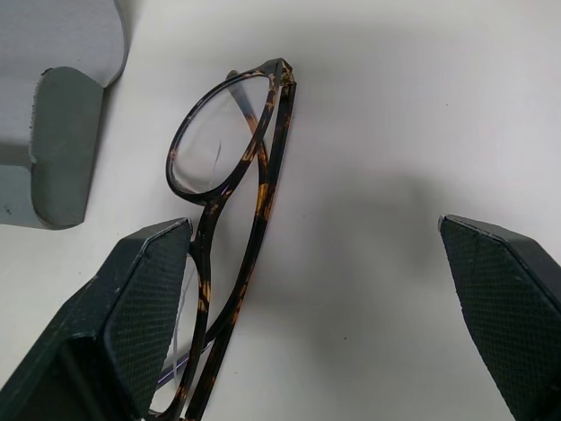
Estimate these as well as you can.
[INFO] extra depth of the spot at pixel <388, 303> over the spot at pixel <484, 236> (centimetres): 3.7
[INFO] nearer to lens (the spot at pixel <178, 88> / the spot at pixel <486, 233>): spot at pixel <486, 233>
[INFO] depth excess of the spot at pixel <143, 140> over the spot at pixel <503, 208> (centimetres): 2.3
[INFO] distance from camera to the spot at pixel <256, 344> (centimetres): 12.2
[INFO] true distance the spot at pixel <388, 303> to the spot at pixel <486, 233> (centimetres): 4.6
